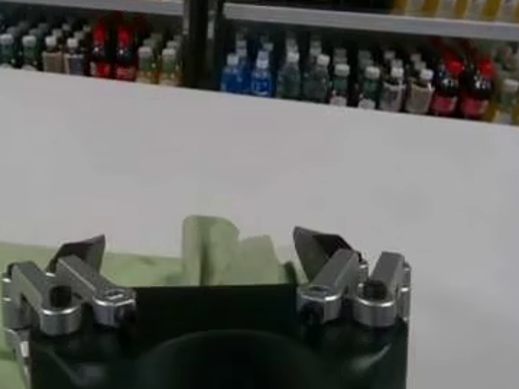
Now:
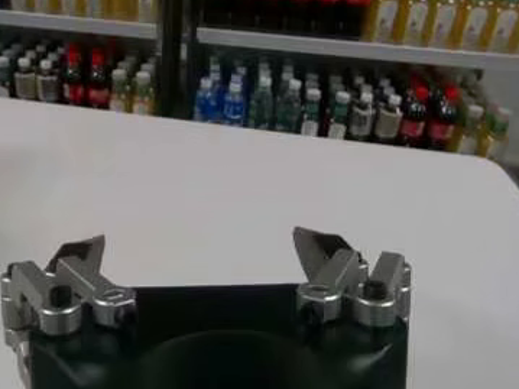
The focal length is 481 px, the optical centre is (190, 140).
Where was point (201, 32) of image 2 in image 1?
[228, 8]
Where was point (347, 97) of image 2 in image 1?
[377, 72]
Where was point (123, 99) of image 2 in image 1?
[149, 76]
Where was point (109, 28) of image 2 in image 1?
[135, 5]
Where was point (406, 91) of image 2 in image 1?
[438, 66]
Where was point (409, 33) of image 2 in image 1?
[443, 6]
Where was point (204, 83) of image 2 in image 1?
[231, 59]
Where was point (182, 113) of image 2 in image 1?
[208, 87]
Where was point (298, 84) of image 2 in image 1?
[326, 59]
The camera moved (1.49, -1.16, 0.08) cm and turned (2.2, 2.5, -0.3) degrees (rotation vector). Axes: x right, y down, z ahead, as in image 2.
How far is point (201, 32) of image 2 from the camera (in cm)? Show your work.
Match in image 1: (228, 8)
Lens distortion: small
Without the rotation = (228, 8) rotated by (-2.2, -2.5, 0.3) degrees = (207, 28)
Shift in x = 207 − 201 = 6 px, too small to triangulate
Depth ≈ 124.7 cm
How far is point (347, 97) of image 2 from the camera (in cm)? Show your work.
Match in image 1: (377, 72)
Lens distortion: small
Without the rotation = (377, 72) rotated by (-2.2, -2.5, 0.3) degrees = (353, 93)
Shift in x = 353 − 347 = 6 px, too small to triangulate
Depth ≈ 129.6 cm
